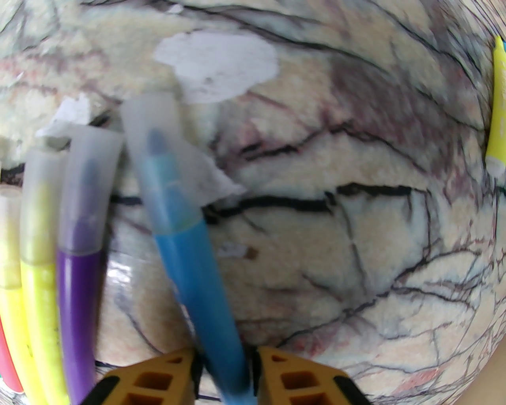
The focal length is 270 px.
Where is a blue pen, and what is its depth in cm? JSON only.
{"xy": [150, 117], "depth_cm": 6.4}
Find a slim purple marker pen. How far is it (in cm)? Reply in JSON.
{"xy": [95, 148], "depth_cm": 6.4}
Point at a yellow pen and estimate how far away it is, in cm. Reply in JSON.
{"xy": [44, 167], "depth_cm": 6.4}
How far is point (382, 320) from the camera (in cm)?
9.8
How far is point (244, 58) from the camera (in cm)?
7.0
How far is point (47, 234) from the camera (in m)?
0.066
